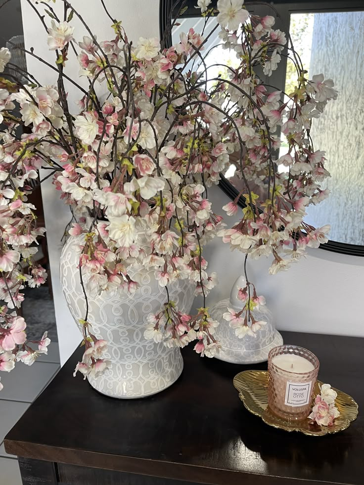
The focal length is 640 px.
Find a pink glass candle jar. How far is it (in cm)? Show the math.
Position in the image: (292, 380)
Edge pixels: (290, 419), (293, 345)
Size in the image = √((293 − 290)² + (419 − 345)²) = 74 px
Actual size ≈ 11.4 cm
Distance = focal length × actual size ÷ size in the image = 640 × 11.4 ÷ 74 = 98.6 cm
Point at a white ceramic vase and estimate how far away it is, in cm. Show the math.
Position in the image: (127, 328)
Edge pixels: (72, 236), (161, 389)
Size in the image = √((161 − 72)² + (389 − 236)²) = 177 px
Actual size ≈ 27.7 cm
Distance = focal length × actual size ÷ size in the image = 640 × 27.7 ÷ 177 = 100.2 cm
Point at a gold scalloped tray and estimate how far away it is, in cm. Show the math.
Position in the image: (260, 405)
Edge pixels: (234, 387), (350, 422)
Size in the image = √((350 − 234)² + (422 − 387)²) = 121 px
Actual size ≈ 19.0 cm
Distance = focal length × actual size ÷ size in the image = 640 × 19.0 ÷ 121 = 100.5 cm
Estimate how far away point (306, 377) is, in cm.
96.8
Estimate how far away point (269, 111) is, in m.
0.94
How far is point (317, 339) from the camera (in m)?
1.22
